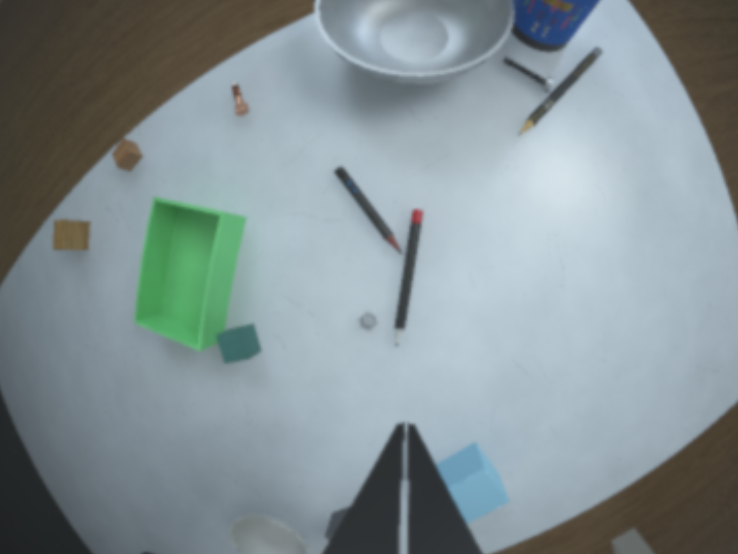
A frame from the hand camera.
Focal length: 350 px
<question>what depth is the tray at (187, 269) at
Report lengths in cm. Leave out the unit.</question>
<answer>29.9</answer>
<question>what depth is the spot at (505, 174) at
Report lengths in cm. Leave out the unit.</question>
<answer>26.5</answer>
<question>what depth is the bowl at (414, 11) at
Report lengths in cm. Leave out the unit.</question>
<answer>26.1</answer>
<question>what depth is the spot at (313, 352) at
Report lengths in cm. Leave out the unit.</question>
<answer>29.1</answer>
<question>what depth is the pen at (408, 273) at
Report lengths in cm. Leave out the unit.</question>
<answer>26.9</answer>
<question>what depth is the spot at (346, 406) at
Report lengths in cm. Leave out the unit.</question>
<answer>29.0</answer>
